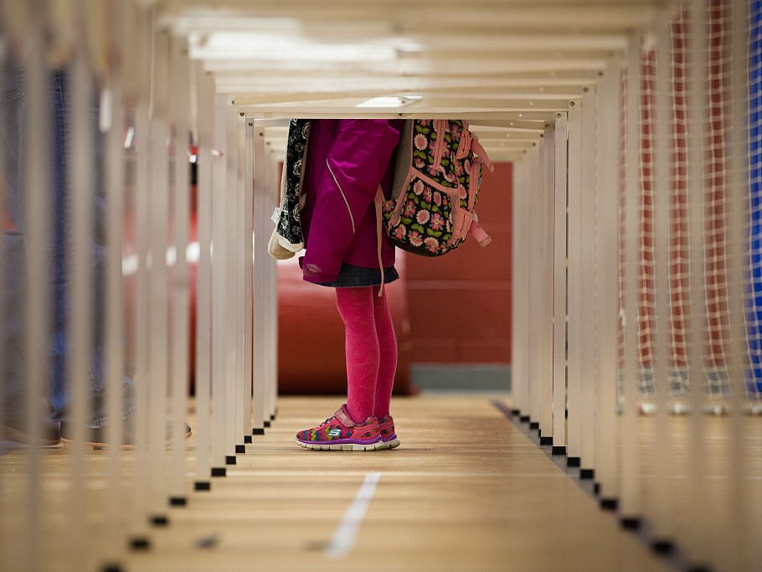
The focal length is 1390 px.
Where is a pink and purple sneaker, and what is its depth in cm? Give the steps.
Position in the image: (342, 434)
Opposite edges: (296, 436), (380, 432)
Size in pixels = √((380 - 296)² + (436 - 432)²) = 84 px
Physical size ≈ 18.7 cm
Depth = focal length · physical size / size in pixels = 1390 · 18.7 / 84 = 309.4 cm
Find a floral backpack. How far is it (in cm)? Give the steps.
Position in the image: (435, 188)
Opposite edges: (426, 255), (445, 121)
Size in pixels = √((445 - 426)² + (255 - 121)²) = 135 px
Physical size ≈ 29.8 cm
Depth = focal length · physical size / size in pixels = 1390 · 29.8 / 135 = 306.8 cm
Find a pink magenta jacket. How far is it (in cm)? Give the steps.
Position in the image: (346, 194)
Opposite edges: (331, 281), (357, 119)
Size in pixels = √((357 - 331)² + (281 - 119)²) = 164 px
Physical size ≈ 35.4 cm
Depth = focal length · physical size / size in pixels = 1390 · 35.4 / 164 = 300.0 cm
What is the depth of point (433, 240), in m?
3.049
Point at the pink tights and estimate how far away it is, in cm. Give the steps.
Position in the image: (368, 350)
Opposite edges: (364, 286), (373, 414)
Size in pixels = √((373 - 364)² + (414 - 286)²) = 128 px
Physical size ≈ 28.3 cm
Depth = focal length · physical size / size in pixels = 1390 · 28.3 / 128 = 307.3 cm
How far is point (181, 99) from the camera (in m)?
2.470
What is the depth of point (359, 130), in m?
2.997
